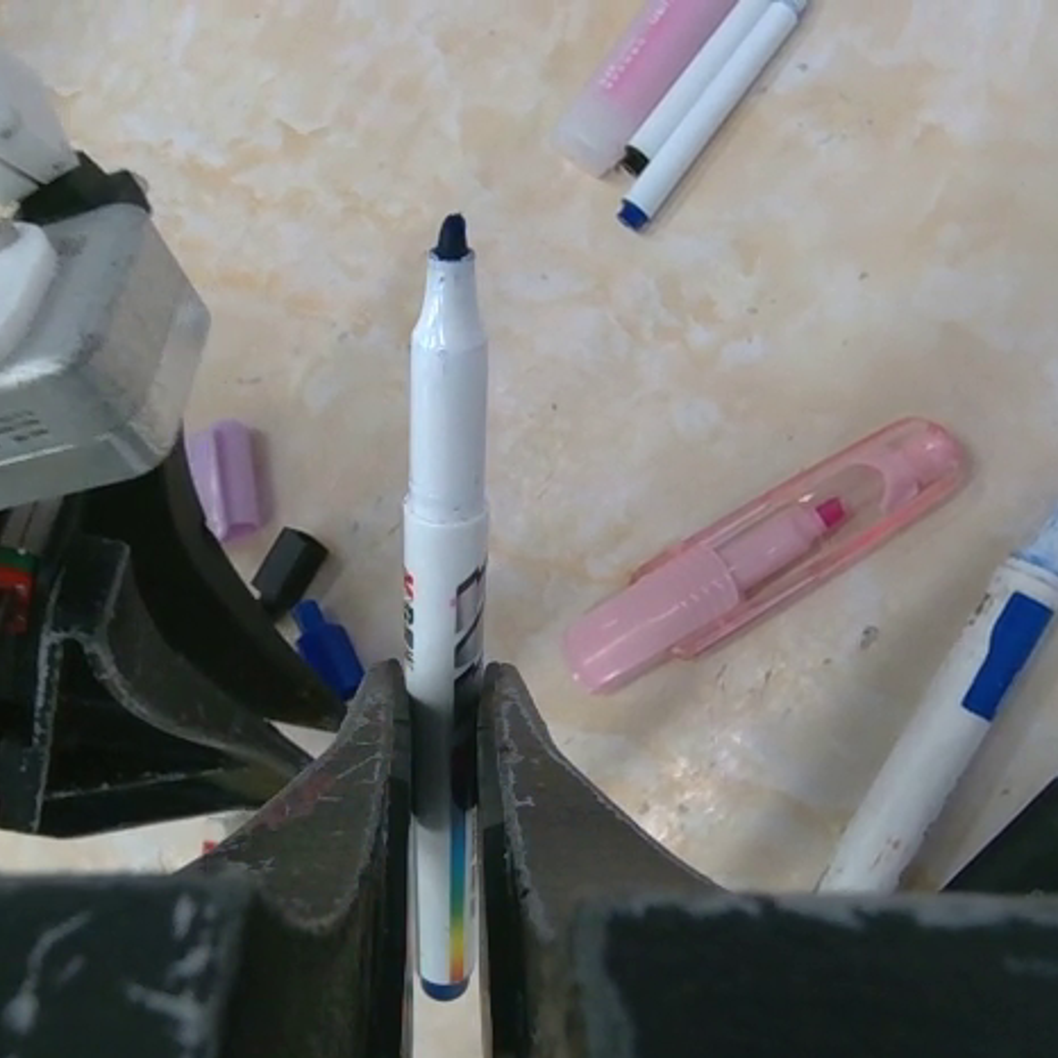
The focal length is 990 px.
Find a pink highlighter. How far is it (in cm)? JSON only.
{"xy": [838, 509], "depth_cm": 23.9}
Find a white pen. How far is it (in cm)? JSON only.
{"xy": [443, 509], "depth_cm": 11.0}
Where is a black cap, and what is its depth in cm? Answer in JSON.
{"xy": [298, 555], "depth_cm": 31.1}
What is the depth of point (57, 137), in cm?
15.5
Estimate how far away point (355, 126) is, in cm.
34.6
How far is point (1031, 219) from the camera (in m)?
0.237
